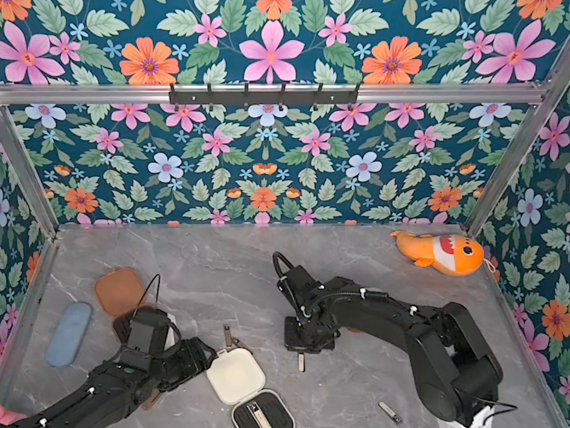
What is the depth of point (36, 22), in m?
0.844
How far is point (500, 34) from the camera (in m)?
0.868
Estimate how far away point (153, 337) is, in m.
0.716
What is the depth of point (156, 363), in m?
0.749
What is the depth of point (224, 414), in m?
0.900
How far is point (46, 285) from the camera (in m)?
1.120
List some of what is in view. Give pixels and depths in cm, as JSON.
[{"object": "small silver nail clipper", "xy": [393, 416], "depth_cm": 88.7}, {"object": "orange clownfish plush toy", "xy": [450, 253], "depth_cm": 106.1}, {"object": "brown nail clipper case", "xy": [118, 291], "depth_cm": 107.2}, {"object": "black hook rail", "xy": [208, 97], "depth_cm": 94.0}]
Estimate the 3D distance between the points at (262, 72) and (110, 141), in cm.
39.6
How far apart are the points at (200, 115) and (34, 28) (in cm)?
36.3
